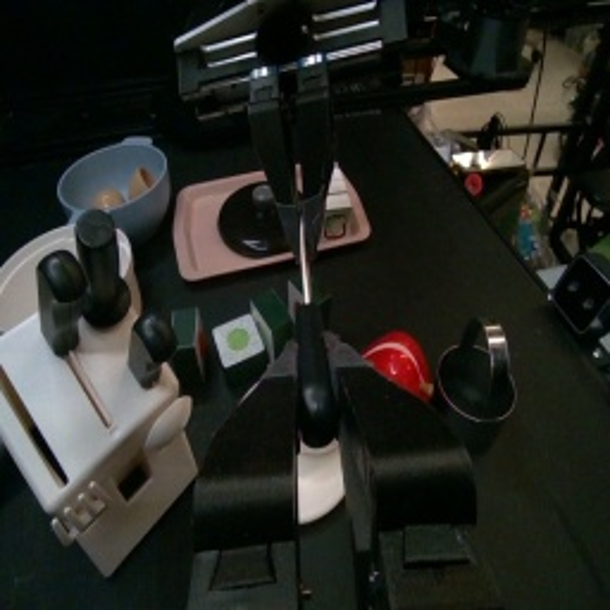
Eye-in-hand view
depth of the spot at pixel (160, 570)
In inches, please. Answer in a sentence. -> From the viewpoint of this photo, the spot at pixel (160, 570) is 8.8 in away.
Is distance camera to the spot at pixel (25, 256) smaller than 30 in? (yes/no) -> Yes.
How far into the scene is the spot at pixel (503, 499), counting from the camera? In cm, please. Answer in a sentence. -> Along the camera's viewing axis, the spot at pixel (503, 499) is 24.8 cm out.
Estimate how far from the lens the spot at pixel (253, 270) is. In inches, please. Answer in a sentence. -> In this image, the depth of the spot at pixel (253, 270) is roughly 14.5 in.
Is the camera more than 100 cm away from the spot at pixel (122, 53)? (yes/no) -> No.
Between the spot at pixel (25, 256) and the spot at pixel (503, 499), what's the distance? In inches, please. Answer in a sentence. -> A straight line from the spot at pixel (25, 256) to the spot at pixel (503, 499) would be 16.2 in long.
